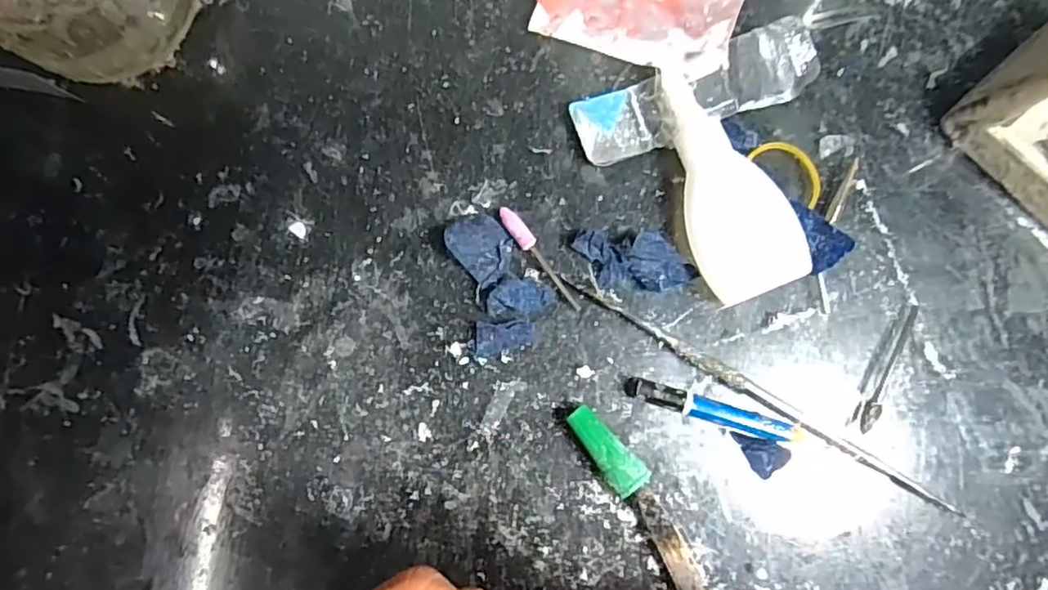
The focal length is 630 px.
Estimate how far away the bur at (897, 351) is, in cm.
21.8
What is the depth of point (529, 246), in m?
0.227
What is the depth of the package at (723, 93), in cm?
22.9
